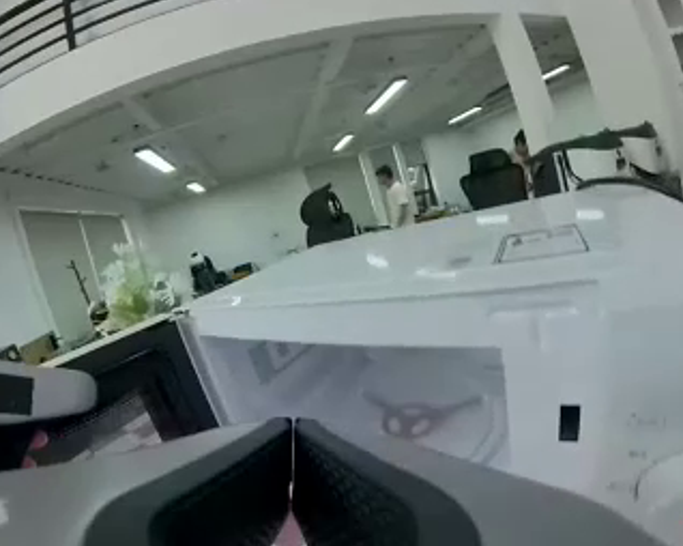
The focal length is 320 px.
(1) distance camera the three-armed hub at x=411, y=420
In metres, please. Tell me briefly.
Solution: Around 0.4 metres.
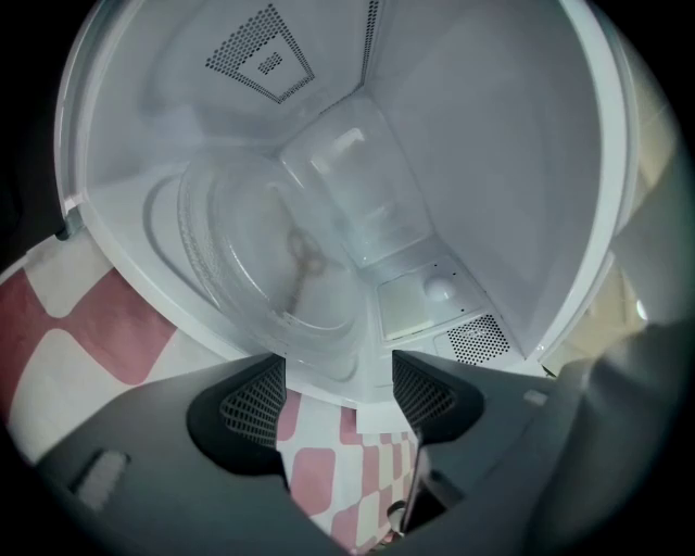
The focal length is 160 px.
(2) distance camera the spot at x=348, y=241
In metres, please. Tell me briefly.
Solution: Around 0.3 metres.
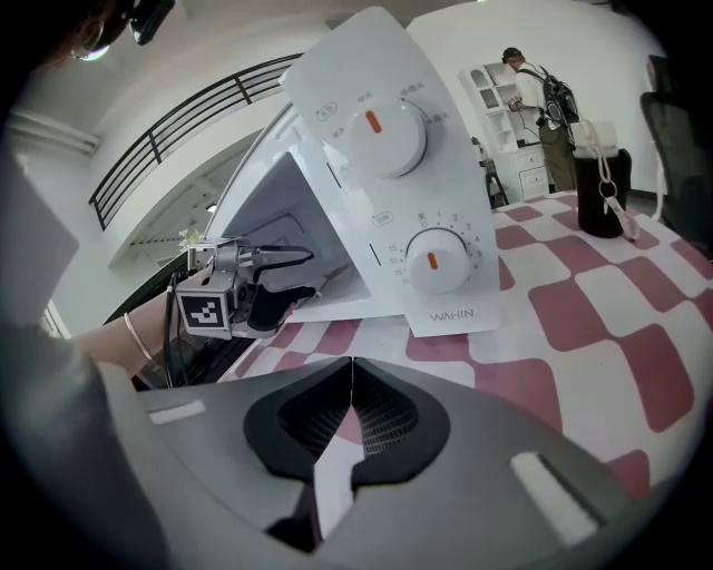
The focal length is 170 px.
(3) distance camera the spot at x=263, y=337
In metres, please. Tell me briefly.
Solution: Around 0.2 metres.
